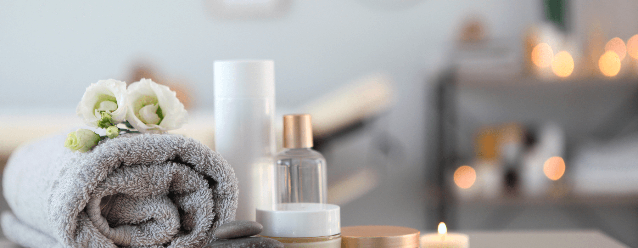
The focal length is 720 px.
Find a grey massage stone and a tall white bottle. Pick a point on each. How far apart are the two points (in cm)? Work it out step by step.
Grey massage stone: at (238, 229), depth ≈ 52.9 cm
Tall white bottle: at (247, 129), depth ≈ 62.7 cm
Offset in the image plane ≈ 7.3 cm
Depth offset = 62.7 − 52.9 = 9.8 cm
Distance = √(offset in the image plane² + depth offset²) = √(7.3² + 9.8²) = 12.2 cm
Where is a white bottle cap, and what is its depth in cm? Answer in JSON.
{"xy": [300, 220], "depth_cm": 56.0}
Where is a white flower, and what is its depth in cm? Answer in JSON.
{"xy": [154, 108], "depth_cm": 61.1}
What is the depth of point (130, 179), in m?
0.533
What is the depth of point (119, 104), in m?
0.580
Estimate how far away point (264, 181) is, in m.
0.633
